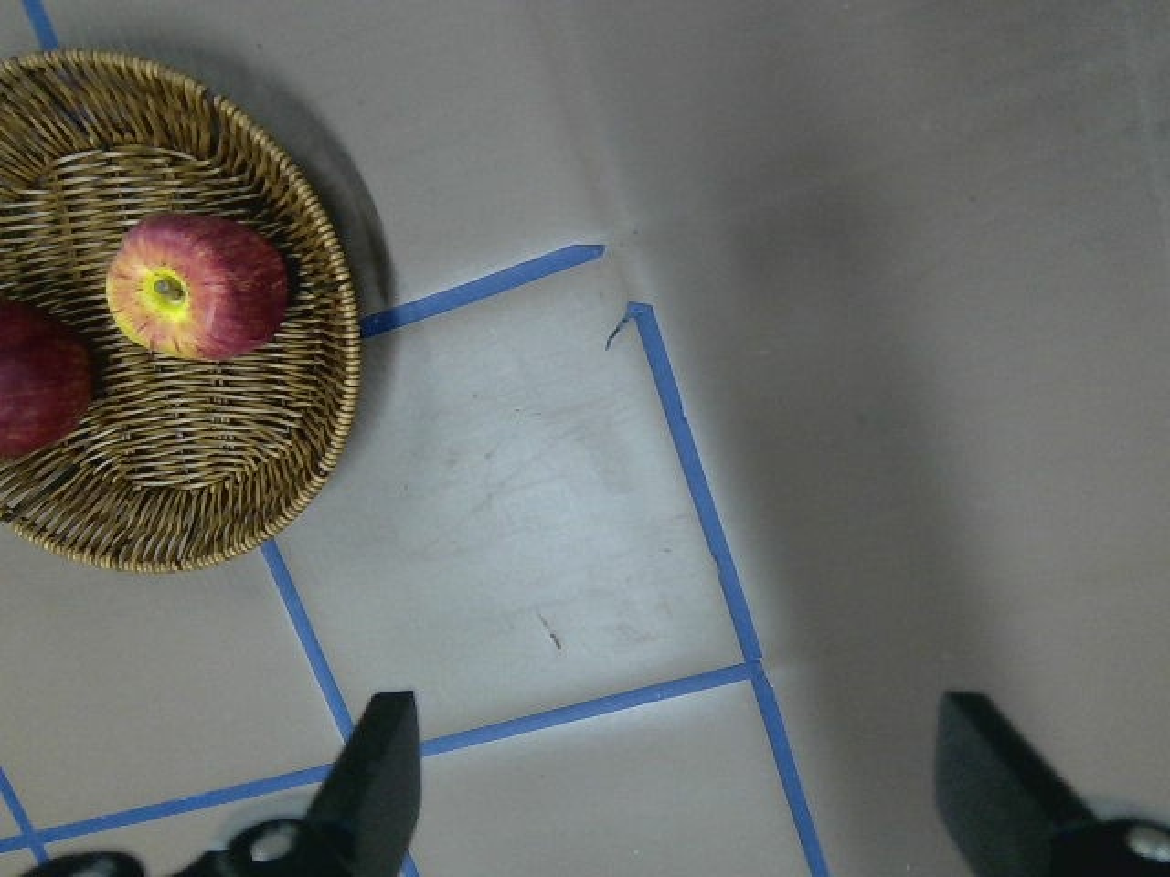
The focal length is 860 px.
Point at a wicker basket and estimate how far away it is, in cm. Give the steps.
Position in the image: (189, 461)
Edge pixels: (180, 73), (180, 569)
Span in the image = 569 - 73 = 496 px
True span ≈ 23.4 cm
Distance from the camera = focal length * true span / span in the image = 860 * 23.4 / 496 = 40.6 cm
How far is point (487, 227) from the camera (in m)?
0.410
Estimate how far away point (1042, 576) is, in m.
0.424
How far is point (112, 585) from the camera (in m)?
0.479
